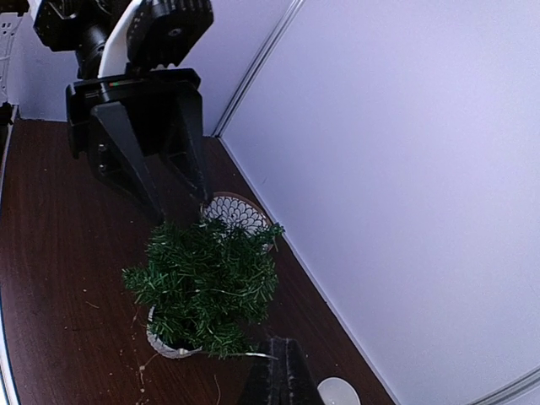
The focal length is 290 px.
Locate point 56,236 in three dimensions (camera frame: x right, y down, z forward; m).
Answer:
(-0.410, 0.068, 0.427)

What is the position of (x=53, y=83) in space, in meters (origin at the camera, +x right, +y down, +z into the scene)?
(-0.613, -0.323, 0.584)

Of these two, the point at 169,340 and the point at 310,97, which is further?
the point at 310,97

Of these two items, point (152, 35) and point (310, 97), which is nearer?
point (152, 35)

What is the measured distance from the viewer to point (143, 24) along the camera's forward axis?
11.2 centimetres

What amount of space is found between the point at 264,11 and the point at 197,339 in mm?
901

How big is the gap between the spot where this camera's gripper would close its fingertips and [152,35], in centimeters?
15.2

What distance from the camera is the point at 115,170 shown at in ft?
0.578

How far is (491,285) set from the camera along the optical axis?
0.468 metres

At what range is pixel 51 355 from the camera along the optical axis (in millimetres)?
290

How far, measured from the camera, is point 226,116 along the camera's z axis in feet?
3.397

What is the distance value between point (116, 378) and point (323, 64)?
874 millimetres

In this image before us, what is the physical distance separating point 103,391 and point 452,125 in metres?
0.814

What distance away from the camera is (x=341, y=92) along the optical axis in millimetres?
722

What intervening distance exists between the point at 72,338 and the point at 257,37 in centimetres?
94.8

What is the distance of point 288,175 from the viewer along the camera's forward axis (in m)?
0.849

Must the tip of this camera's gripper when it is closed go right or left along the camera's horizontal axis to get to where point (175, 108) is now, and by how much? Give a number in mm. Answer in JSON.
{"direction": "left", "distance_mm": 69}

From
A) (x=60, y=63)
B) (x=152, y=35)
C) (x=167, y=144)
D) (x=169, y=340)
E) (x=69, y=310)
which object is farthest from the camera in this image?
(x=60, y=63)

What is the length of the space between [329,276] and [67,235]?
2.106ft

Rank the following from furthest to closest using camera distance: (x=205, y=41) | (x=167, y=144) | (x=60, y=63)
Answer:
(x=205, y=41) > (x=60, y=63) > (x=167, y=144)

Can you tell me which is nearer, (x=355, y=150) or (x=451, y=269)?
(x=451, y=269)

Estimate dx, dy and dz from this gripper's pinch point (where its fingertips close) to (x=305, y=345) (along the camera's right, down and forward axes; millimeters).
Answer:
(67, 268, 488)

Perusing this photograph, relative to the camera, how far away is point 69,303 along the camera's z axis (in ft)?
1.202

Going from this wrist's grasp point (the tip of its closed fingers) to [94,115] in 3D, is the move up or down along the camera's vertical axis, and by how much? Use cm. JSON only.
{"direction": "up", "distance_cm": 10.3}

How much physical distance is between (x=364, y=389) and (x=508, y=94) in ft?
2.431

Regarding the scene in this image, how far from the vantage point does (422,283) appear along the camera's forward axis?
0.581 m

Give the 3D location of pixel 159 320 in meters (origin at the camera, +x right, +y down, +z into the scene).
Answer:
(-0.124, 0.129, 0.272)
